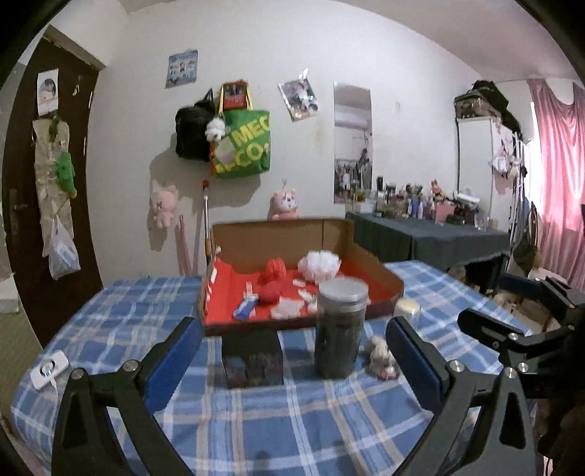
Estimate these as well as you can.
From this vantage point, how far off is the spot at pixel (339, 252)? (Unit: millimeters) Roughly 621 millimeters from the viewpoint.
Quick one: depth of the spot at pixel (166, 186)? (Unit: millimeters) Estimated at 1197 millimeters.
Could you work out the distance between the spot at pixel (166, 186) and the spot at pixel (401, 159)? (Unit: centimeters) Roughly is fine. It comes to 168 centimeters.
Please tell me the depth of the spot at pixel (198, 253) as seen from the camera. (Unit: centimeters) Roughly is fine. Maybe 137 centimeters.
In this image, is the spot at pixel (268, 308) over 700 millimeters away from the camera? no
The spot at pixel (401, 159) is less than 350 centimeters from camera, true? yes
